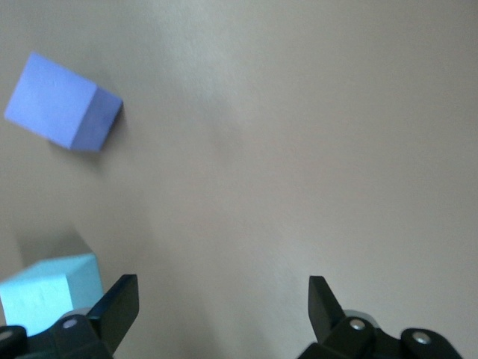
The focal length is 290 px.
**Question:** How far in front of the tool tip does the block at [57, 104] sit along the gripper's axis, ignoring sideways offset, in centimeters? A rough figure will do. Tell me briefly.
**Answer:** Roughly 9 centimeters ahead of the tips.

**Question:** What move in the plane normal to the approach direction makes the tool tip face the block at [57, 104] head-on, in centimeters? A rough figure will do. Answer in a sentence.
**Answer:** Slide 15 centimeters left and 12 centimeters up.

